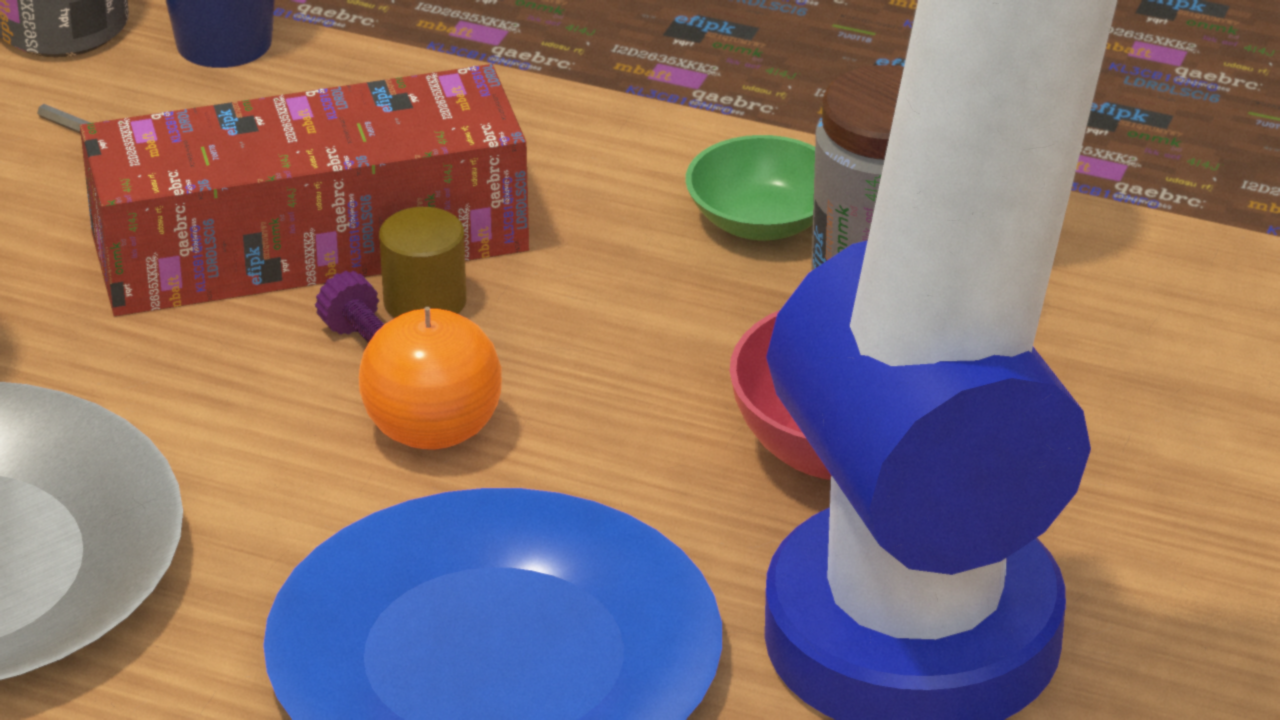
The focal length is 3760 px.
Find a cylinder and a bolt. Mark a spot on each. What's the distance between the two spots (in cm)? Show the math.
Cylinder: pixel (423, 261), depth: about 178.6 cm
Bolt: pixel (349, 305), depth: about 179.2 cm
Gap across the image: about 4.1 cm
Depth gap = 179.2 - 178.6 = 0.6 cm
Total distance = sqrt(gap across the image^2 + depth gap^2) = sqrt(4.1^2 + 0.6^2) = 4.1 cm
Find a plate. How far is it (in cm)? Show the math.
Pixel: (494, 615)
Edge pixels: (273, 604), (716, 604)
Size in pixels = 716 - 273 = 443 px
Real size: about 19.2 cm
Depth = focal length * real size / size in pixels = 3760 * 19.2 / 443 = 163.0 cm
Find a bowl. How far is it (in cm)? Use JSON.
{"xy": [755, 185], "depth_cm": 189.4}
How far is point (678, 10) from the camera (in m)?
3.78
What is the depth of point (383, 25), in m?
3.76
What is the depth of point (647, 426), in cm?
174.8
